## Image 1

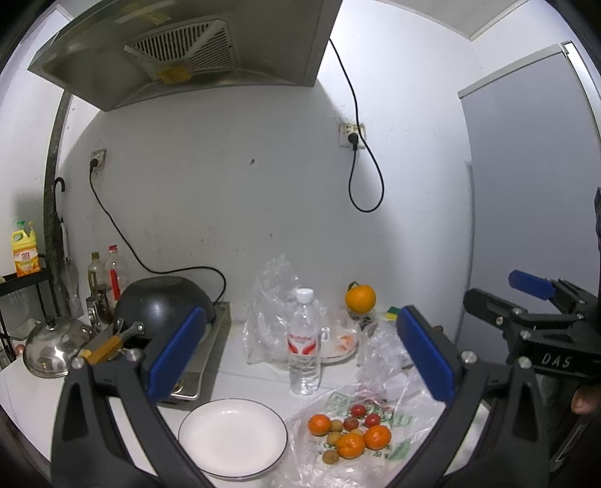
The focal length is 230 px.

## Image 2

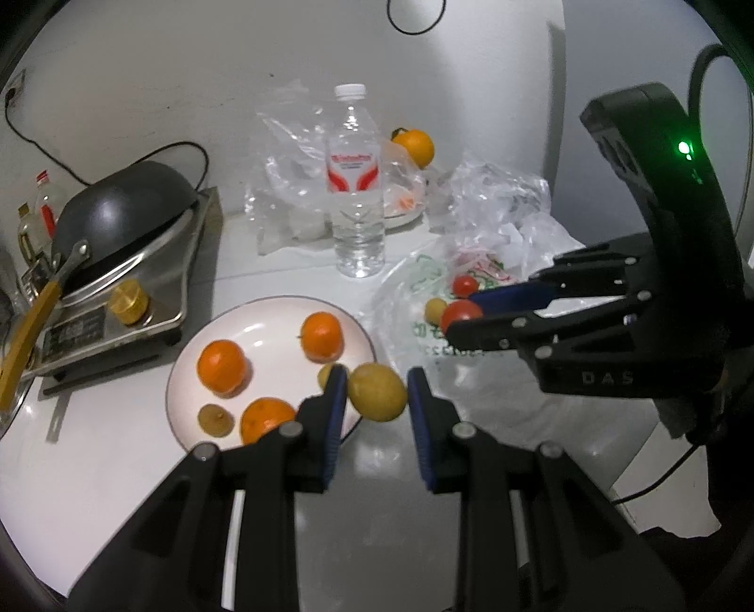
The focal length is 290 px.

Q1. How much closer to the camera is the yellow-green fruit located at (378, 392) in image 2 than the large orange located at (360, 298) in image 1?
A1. 54.6 centimetres

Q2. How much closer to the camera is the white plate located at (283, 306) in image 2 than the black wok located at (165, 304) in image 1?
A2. 19.7 centimetres

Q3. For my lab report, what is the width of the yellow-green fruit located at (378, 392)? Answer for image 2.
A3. 2.3 centimetres

